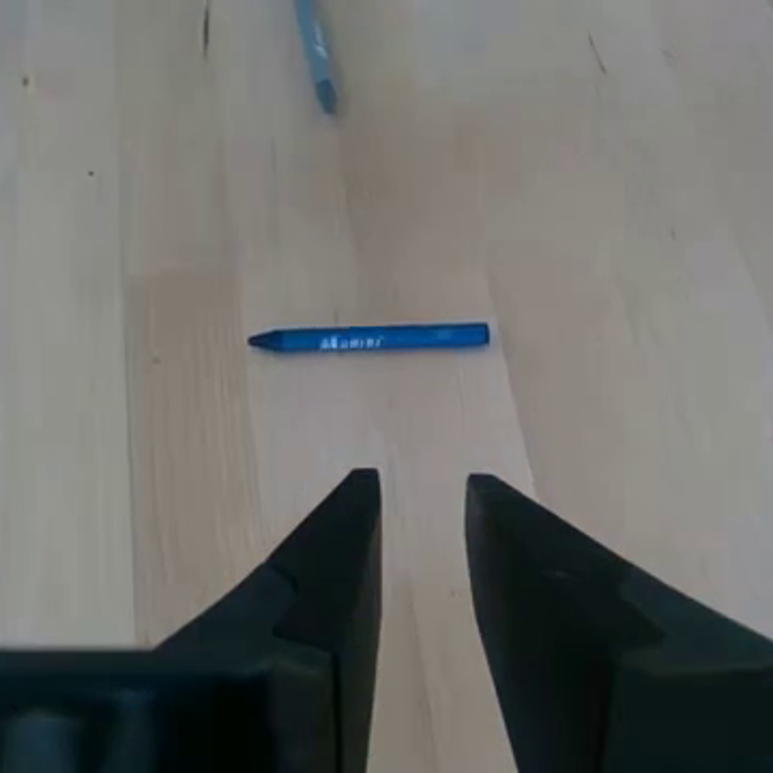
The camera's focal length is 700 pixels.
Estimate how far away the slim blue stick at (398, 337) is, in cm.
25.5
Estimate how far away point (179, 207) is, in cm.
28.2
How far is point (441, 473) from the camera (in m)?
0.236
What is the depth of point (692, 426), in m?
0.233
